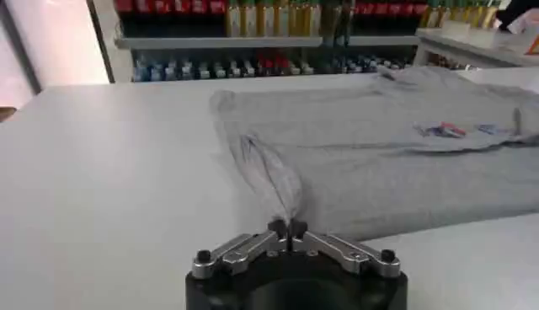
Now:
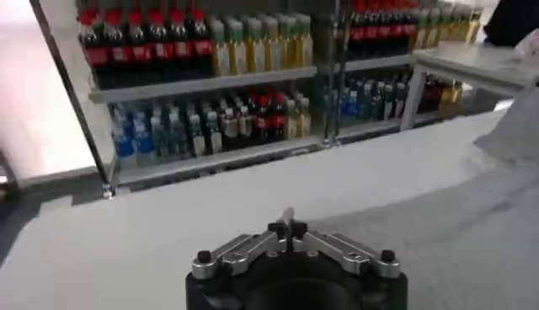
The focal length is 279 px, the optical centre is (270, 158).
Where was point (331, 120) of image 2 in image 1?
hidden
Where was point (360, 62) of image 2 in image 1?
[366, 38]
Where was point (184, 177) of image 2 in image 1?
hidden
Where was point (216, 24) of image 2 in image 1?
out of view
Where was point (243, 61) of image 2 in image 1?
[253, 24]
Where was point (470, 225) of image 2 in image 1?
[369, 121]
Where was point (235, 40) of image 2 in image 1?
[247, 3]
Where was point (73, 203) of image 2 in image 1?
hidden
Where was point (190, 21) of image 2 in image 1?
out of view
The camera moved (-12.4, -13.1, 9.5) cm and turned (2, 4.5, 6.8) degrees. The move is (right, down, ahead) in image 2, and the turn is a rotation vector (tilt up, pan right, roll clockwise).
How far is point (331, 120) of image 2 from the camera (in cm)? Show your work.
Match in image 1: hidden, so can't triangulate
Estimated depth: about 128.0 cm
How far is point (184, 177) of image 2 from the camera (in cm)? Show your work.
Match in image 1: hidden, so can't triangulate
Estimated depth: about 115.0 cm
